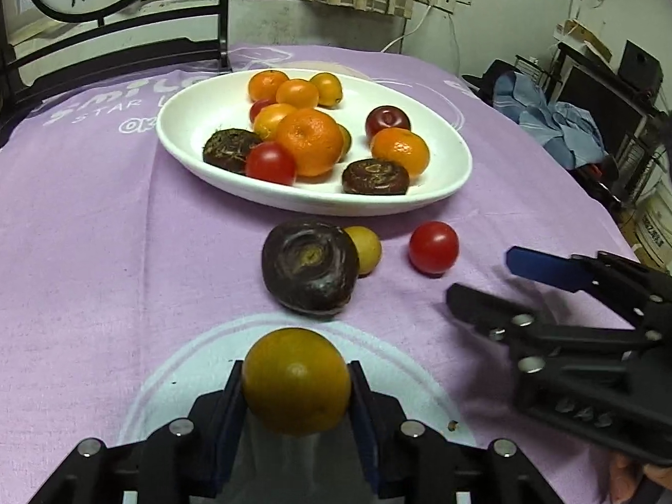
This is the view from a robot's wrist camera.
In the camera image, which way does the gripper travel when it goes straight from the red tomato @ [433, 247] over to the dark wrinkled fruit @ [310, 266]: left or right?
left
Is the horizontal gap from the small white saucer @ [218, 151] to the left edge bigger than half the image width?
no
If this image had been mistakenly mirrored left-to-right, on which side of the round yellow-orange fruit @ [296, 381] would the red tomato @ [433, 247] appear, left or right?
left
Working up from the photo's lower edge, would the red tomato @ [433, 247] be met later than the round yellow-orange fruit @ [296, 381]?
yes
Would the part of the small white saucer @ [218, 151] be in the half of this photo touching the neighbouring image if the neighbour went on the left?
yes
